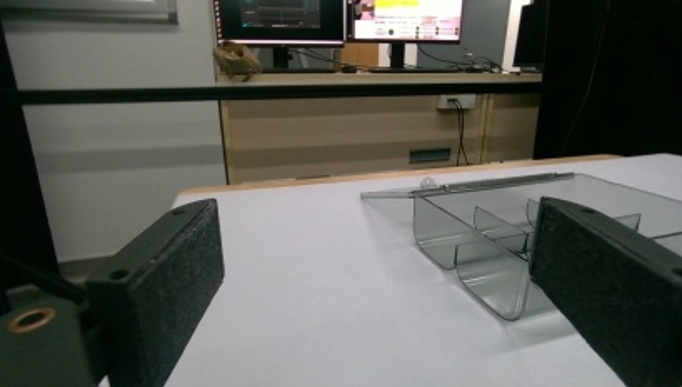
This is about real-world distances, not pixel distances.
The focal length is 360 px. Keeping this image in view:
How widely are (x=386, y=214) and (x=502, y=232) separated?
116 millimetres

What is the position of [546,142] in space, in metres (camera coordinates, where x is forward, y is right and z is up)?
(1.411, 0.800, 0.199)

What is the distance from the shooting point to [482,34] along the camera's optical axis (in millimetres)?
2389

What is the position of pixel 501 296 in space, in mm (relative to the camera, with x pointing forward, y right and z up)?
(208, 92, -59)

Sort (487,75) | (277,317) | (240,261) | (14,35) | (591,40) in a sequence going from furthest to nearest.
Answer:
(487,75), (591,40), (14,35), (240,261), (277,317)

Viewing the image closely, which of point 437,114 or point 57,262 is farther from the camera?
point 437,114

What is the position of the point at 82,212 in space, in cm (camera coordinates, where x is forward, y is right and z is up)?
(125.4, -90.6, -6.7)

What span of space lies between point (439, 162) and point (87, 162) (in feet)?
4.499

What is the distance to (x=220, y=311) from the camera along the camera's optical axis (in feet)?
0.730

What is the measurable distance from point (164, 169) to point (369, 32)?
1.100 m

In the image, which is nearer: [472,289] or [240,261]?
[472,289]

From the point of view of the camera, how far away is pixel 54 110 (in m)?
1.140

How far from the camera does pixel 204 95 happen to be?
1005 mm

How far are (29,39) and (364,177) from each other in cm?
119.7

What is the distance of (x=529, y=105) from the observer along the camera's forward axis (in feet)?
5.413

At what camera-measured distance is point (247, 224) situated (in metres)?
0.346

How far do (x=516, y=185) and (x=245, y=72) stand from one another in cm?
116.5

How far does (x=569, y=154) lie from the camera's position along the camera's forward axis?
1.371 m

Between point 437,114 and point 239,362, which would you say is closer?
point 239,362

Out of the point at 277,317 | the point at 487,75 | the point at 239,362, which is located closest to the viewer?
the point at 239,362

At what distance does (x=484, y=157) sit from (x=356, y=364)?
1.654 meters

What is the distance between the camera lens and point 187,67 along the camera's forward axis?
1.221 m

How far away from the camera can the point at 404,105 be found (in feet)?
4.892
